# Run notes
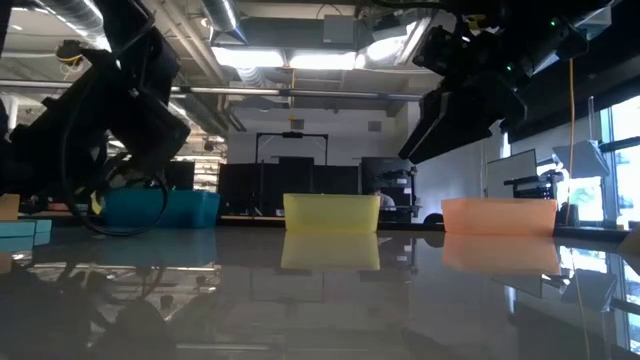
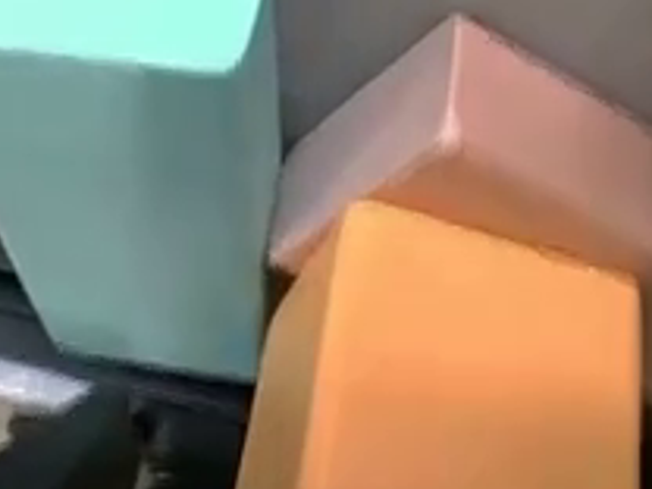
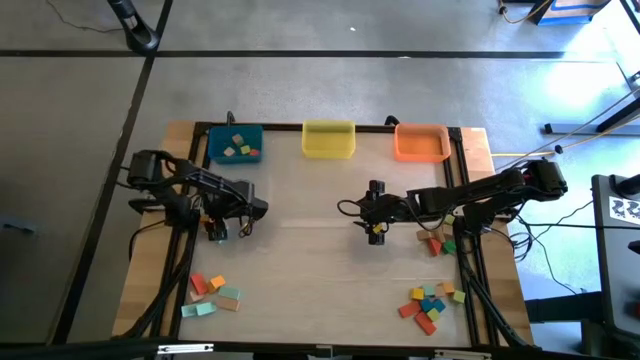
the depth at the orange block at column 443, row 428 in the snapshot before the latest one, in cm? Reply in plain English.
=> Maybe 8.3 centimeters.
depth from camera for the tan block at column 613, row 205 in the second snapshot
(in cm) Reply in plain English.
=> That's 9.1 centimeters.
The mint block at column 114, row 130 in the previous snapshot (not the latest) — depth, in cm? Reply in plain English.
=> That's 8.7 centimeters.
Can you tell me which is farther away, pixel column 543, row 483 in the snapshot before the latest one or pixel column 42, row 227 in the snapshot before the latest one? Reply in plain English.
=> Pixel column 42, row 227 in the snapshot before the latest one, it's more distant.
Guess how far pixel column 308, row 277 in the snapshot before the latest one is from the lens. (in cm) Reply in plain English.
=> Approximately 9.6 centimeters.
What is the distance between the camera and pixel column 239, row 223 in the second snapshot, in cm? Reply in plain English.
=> It's roughly 9.8 centimeters from the lens.
